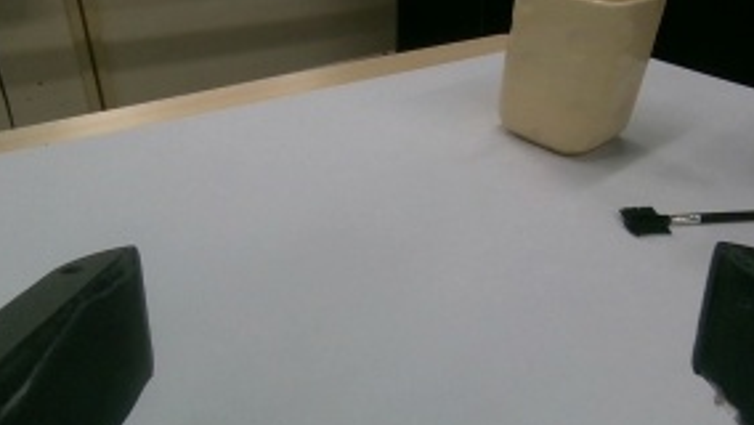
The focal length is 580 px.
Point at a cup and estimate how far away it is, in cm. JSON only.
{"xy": [585, 17], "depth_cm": 36.9}
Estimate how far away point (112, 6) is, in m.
1.390
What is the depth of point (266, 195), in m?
0.362
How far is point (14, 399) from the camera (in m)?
0.061
